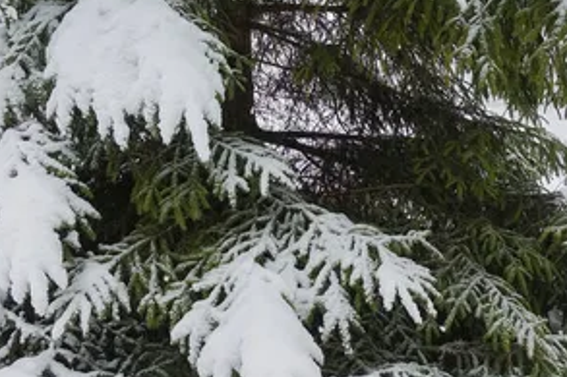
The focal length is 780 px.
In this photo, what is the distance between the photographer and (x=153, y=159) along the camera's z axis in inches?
110

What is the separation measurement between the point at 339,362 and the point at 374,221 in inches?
24.5

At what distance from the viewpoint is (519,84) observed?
2.80 metres

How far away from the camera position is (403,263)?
105 inches

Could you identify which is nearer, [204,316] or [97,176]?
[204,316]

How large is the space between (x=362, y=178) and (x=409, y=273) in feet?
2.95

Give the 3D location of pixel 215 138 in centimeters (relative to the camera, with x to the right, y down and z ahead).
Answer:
(-24, -18, 285)

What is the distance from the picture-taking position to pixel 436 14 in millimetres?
2722

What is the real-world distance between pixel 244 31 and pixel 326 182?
775 mm

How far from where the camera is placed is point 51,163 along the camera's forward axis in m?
2.48

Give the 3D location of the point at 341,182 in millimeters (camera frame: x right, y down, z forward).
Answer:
(262, -27, 3484)

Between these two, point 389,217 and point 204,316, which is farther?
point 389,217

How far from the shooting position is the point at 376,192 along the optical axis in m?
3.28

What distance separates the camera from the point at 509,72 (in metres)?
2.75

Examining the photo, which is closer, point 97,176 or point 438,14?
point 438,14

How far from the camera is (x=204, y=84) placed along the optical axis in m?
2.42

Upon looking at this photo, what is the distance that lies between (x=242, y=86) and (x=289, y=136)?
57 cm

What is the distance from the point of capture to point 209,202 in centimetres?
296

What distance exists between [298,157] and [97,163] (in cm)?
104

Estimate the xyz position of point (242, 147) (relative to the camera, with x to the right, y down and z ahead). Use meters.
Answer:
(-0.14, -0.15, 2.82)

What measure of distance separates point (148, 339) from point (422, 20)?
1.61 m
